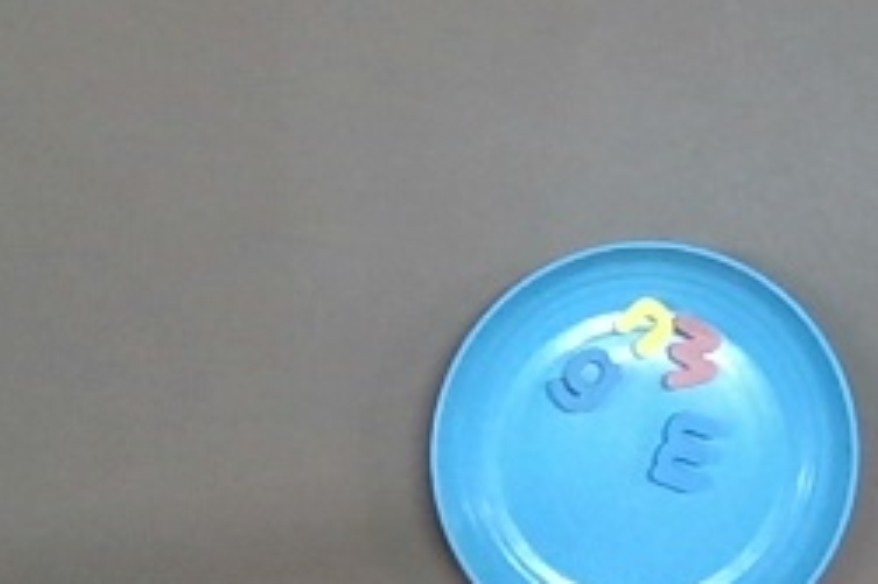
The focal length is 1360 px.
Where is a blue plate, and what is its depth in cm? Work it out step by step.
Pixel: (648, 442)
Endpoints: (432, 454), (855, 454)
Size in the image = 855 - 432 = 423 px
Real size ≈ 19.6 cm
Distance from the camera = focal length · real size / size in the image = 1360 · 19.6 / 423 = 63.0 cm
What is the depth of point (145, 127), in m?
0.634
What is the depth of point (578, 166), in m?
0.642
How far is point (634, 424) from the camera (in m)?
0.642
